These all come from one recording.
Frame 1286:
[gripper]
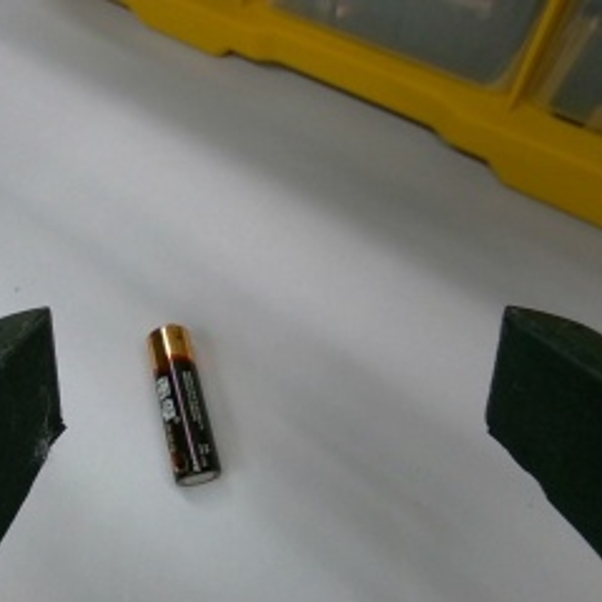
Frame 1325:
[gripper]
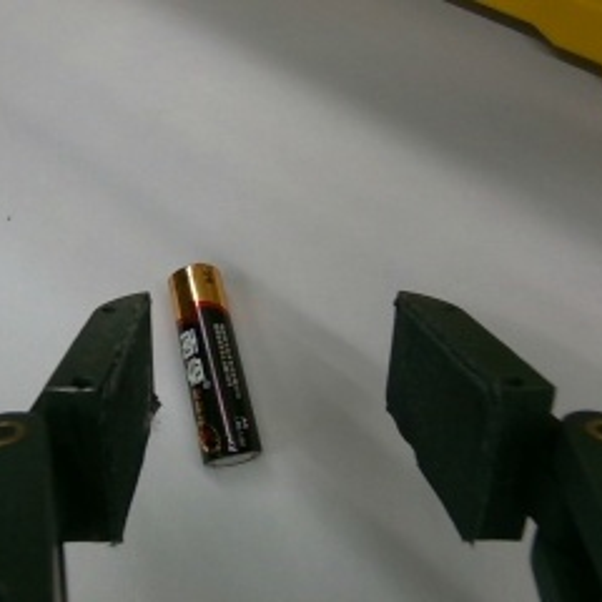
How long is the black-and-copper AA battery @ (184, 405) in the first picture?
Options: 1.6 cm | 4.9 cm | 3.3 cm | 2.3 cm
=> 4.9 cm
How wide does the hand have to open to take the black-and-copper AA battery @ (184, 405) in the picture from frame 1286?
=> 1.3 cm.
